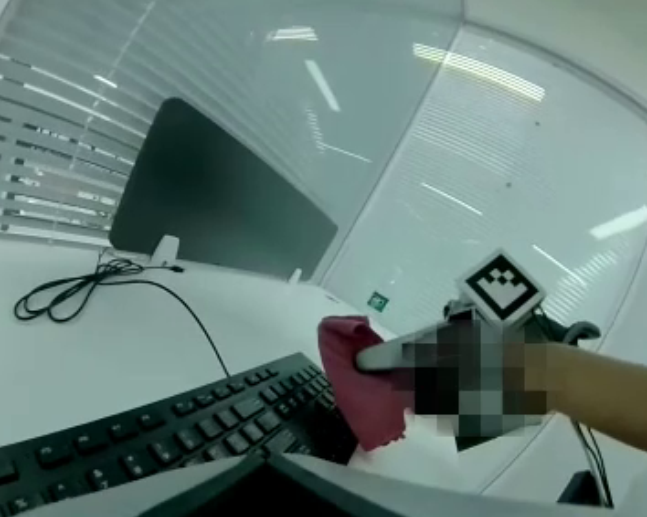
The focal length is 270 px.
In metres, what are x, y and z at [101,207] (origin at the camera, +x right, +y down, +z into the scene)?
(-0.311, -0.091, 0.325)

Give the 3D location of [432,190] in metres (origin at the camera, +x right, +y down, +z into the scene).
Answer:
(0.466, -0.296, 1.211)

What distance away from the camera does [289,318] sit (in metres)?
0.547

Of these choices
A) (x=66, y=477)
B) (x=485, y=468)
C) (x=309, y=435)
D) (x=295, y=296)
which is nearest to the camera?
(x=66, y=477)

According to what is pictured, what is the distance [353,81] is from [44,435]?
36.52 inches

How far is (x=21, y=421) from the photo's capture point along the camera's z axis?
0.255ft

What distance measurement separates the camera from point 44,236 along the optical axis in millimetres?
259

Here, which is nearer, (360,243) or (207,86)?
(207,86)

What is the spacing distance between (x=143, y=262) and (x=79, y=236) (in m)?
0.111

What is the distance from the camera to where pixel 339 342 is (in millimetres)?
290

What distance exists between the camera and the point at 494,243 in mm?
1111

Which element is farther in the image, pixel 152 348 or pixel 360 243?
pixel 360 243

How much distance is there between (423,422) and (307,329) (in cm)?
27.5

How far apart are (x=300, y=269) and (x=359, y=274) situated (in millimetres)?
366

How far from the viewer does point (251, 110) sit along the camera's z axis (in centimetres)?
51.6

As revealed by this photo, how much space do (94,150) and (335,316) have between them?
15.24 inches

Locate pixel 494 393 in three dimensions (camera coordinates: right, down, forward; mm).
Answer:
(158, 110, 216)

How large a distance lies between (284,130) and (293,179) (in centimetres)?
14.3

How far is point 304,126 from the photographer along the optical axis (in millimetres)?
675

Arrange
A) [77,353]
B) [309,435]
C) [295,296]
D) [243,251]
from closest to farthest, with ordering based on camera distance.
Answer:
[77,353]
[309,435]
[243,251]
[295,296]

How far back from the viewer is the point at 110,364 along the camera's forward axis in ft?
0.543

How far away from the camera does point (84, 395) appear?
4.92 inches

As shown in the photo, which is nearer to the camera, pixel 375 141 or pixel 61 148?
pixel 61 148
